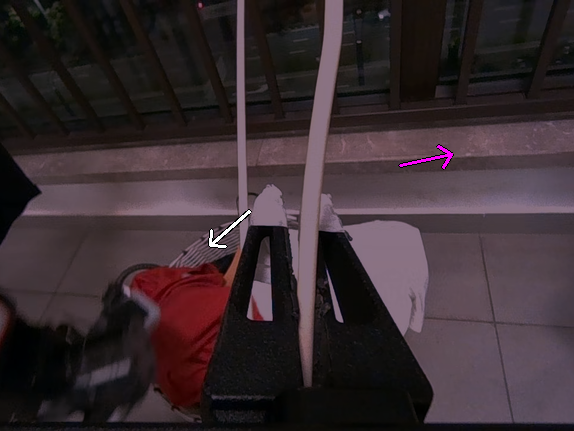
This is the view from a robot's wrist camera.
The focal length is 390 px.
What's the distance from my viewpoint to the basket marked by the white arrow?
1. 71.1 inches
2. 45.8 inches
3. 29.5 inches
3
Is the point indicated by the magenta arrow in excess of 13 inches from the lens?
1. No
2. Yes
2
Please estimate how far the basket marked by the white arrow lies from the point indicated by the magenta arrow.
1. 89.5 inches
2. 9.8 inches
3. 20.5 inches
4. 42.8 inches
3
